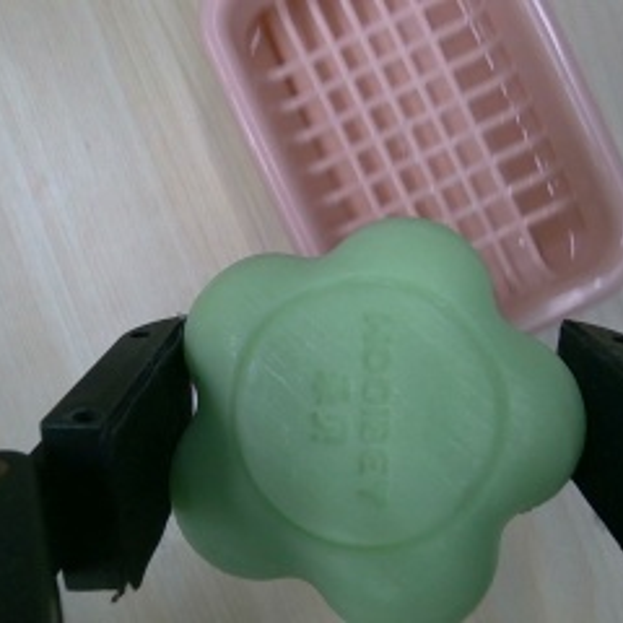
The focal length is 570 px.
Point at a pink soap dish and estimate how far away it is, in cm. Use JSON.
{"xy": [414, 105], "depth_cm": 16.1}
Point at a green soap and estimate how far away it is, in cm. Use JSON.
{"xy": [388, 432], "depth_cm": 7.2}
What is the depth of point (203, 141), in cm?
17.9
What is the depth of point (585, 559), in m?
0.176
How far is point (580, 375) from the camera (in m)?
0.088
